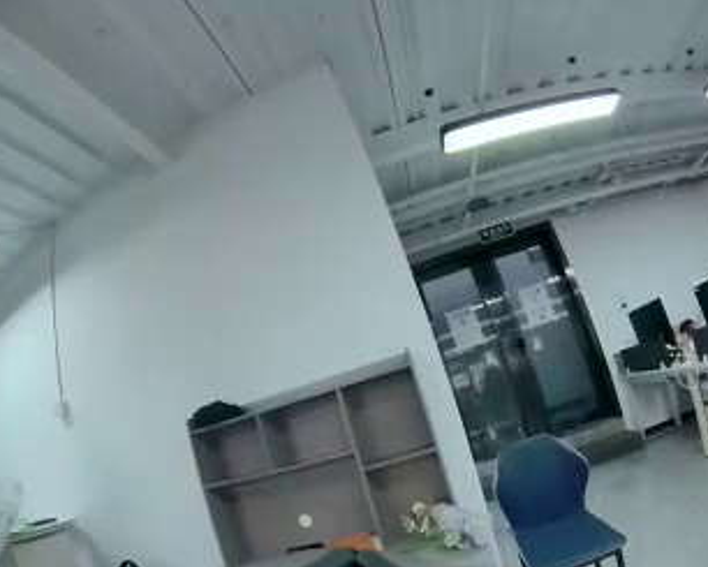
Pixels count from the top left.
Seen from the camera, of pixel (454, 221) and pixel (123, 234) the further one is pixel (454, 221).
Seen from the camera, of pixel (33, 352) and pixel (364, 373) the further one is pixel (33, 352).
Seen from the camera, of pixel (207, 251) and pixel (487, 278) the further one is pixel (487, 278).
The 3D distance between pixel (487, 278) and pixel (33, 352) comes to 4.25 m.
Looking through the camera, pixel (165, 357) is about 1.42 m away.
